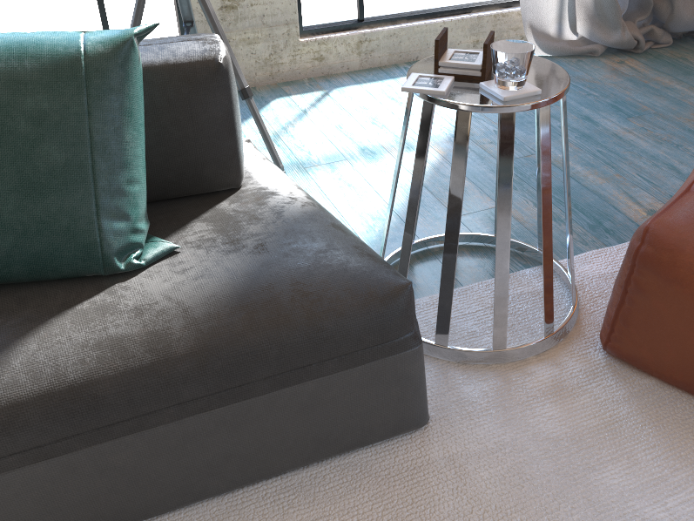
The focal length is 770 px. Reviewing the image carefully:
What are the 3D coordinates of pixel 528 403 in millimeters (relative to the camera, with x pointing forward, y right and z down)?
(1693, 401, 317)

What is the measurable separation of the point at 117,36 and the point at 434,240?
1083mm

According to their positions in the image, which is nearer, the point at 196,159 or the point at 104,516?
the point at 104,516

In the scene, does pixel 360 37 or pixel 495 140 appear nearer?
pixel 495 140

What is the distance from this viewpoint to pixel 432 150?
2.80m

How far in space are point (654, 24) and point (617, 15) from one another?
350 mm

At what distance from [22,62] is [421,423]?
1041 millimetres

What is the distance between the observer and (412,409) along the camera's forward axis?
1.59 meters

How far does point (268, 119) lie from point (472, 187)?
3.11ft

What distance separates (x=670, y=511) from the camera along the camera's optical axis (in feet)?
4.72

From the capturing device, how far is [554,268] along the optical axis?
6.93ft

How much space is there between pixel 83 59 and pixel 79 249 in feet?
1.14

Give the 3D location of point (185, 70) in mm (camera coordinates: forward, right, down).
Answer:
(1649, -340, -402)

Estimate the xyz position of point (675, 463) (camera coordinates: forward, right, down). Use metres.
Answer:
(1.53, 0.66, 0.41)

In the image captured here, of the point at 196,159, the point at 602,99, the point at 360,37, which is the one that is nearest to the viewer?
the point at 196,159

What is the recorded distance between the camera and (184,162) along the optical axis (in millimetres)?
1718

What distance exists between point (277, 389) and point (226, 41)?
56.2 inches

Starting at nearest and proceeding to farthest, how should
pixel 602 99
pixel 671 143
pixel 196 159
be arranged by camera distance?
pixel 196 159
pixel 671 143
pixel 602 99

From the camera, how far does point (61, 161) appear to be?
141 cm

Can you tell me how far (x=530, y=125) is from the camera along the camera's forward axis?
2.96 m

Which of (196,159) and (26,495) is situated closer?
(26,495)

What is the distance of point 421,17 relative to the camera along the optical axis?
11.7 feet

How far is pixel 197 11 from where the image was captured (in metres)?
3.13
